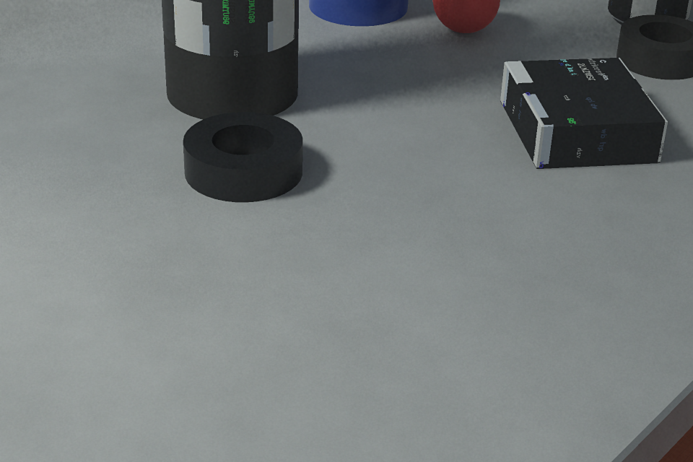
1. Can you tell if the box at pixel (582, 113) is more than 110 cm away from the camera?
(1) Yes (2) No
(2)
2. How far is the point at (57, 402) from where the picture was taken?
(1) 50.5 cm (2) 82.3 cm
(1)
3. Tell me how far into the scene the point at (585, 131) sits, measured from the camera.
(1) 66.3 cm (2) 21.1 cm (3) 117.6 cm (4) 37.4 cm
(1)
